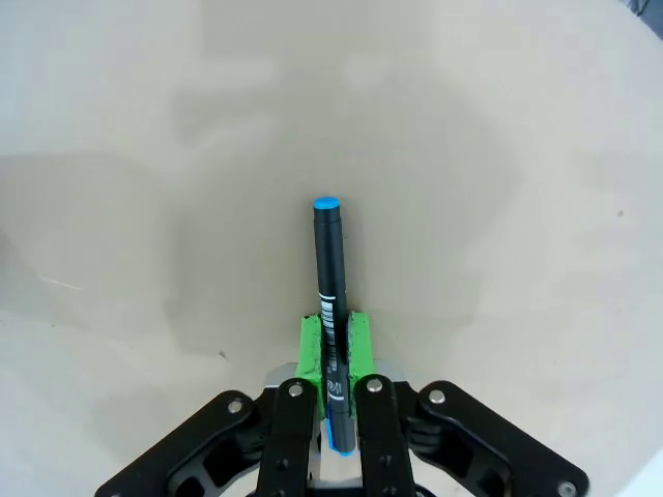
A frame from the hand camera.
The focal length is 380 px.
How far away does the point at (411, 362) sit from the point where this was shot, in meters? 0.164 m.
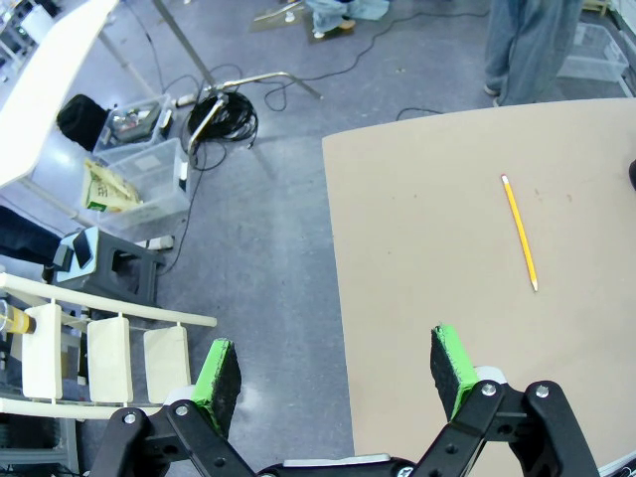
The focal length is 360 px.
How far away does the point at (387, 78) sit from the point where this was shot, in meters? 1.720 m.
